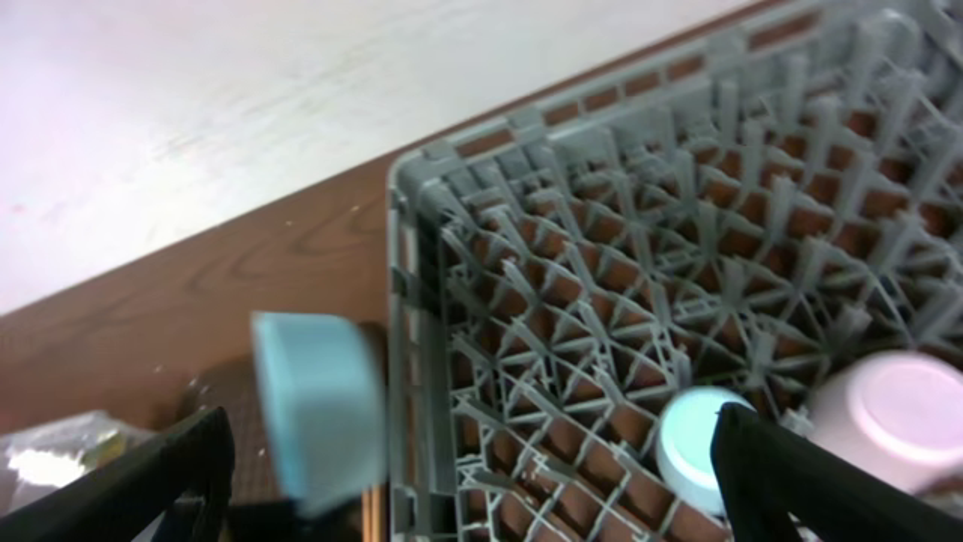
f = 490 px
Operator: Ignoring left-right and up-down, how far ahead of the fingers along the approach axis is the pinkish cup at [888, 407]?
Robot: approximately 13.0 cm
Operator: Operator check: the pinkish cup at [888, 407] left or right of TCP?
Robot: right
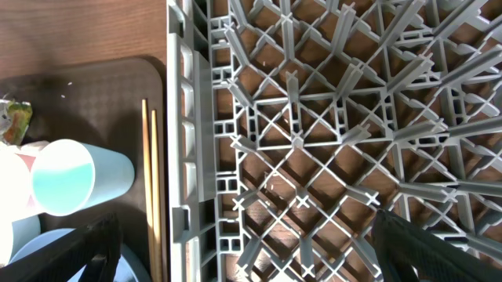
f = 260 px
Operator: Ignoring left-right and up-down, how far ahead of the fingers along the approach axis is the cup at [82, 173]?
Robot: approximately 18.1 cm
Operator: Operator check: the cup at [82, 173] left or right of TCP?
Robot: left
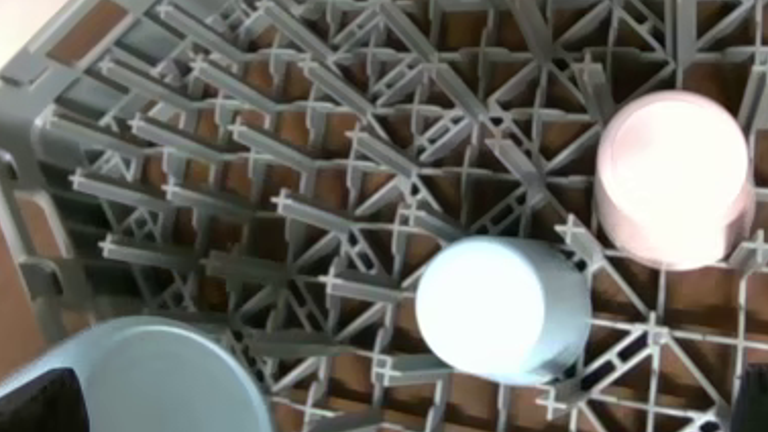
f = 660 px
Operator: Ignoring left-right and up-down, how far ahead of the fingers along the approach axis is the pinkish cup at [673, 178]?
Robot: approximately 16.7 cm
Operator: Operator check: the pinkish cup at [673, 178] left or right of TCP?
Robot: right
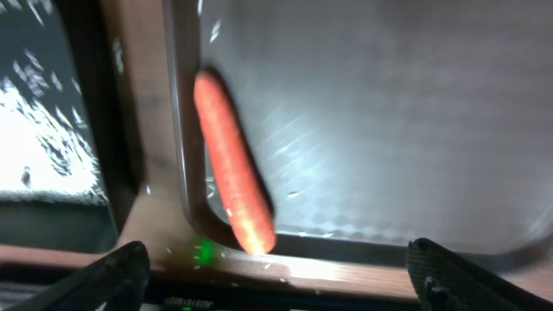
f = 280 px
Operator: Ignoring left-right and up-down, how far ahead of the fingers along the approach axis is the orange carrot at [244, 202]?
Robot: approximately 8.9 cm
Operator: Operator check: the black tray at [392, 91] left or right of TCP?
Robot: right
